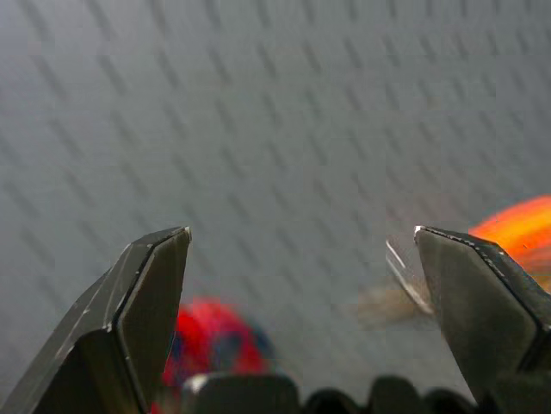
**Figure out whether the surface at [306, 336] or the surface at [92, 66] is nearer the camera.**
The nearer one is the surface at [92, 66].

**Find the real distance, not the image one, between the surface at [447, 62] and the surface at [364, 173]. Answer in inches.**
roughly 3.3 in

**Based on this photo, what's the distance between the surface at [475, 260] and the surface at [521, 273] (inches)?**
Roughly 0.4 in.

